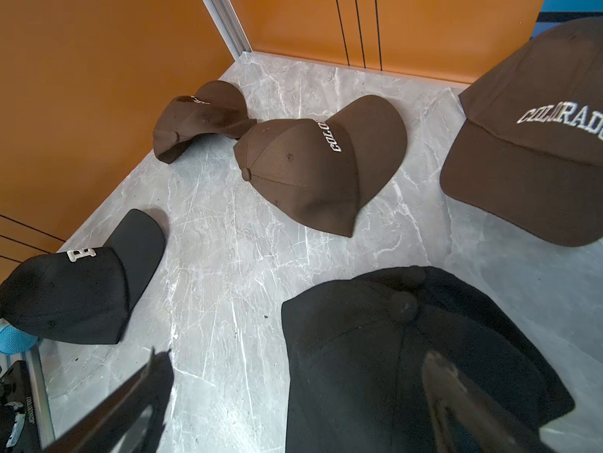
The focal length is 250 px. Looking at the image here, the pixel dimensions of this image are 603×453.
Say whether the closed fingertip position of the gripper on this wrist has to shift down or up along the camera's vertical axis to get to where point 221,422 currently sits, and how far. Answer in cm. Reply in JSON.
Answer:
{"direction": "down", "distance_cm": 15.1}

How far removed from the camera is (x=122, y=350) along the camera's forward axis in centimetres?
36.6

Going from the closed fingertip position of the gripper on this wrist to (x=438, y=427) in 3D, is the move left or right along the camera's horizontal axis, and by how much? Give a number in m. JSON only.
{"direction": "right", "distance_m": 0.048}

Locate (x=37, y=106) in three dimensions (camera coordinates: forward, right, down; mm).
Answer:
(455, -491, -207)

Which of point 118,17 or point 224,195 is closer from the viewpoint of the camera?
point 224,195

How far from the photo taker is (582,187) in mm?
240

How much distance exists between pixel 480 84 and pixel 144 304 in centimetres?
55.8

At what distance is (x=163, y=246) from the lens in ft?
1.389

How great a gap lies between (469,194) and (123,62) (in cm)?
67.2

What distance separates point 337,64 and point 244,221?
0.357 metres

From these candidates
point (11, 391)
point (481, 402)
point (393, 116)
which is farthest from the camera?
point (11, 391)

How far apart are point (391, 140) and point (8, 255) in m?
0.769

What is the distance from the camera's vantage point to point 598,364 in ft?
0.681

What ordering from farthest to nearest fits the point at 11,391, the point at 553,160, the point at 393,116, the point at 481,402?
the point at 11,391, the point at 393,116, the point at 553,160, the point at 481,402

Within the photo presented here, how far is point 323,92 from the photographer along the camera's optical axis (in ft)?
1.539

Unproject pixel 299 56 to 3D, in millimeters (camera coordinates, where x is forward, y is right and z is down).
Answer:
(572, -5, -362)

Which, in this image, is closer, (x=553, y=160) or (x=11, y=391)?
(x=553, y=160)

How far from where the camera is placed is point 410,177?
13.16 inches

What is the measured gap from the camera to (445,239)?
0.286m

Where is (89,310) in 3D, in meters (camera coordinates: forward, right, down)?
(0.365, -0.310, 0.113)

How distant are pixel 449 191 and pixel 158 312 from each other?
41.8 centimetres

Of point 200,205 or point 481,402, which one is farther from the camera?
point 200,205

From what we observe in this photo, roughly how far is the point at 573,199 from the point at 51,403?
0.684 metres

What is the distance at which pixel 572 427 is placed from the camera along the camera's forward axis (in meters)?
0.198

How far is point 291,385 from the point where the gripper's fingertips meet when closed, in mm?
172

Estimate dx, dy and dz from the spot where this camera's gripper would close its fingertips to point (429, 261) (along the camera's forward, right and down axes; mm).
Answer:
(185, 141, -13)

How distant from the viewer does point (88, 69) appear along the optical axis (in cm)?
48.4
